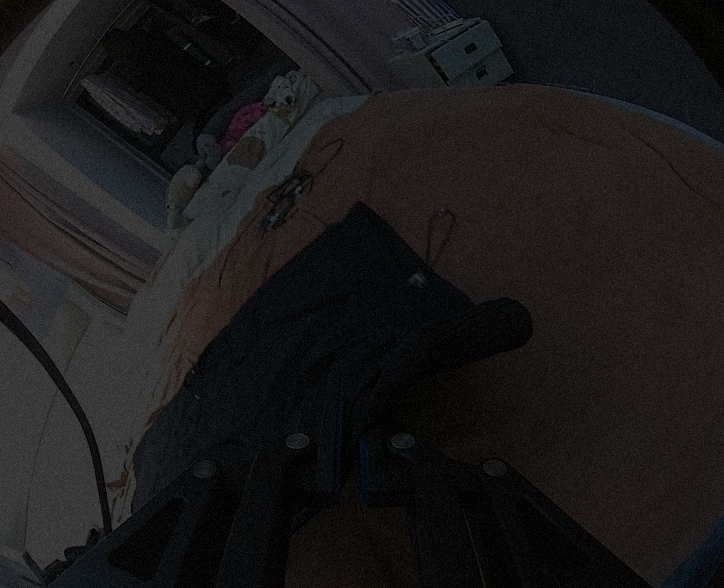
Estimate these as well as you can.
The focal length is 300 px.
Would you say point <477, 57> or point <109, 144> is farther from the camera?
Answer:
Point <109, 144>
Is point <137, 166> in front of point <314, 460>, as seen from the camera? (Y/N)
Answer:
N
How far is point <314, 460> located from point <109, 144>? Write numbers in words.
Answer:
Two hundred centimetres
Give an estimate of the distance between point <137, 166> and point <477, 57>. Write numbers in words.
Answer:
One hundred eighty centimetres
